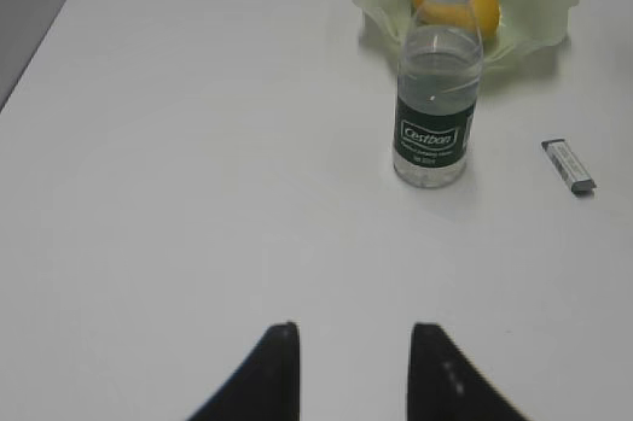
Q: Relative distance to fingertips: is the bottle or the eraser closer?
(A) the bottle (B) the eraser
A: A
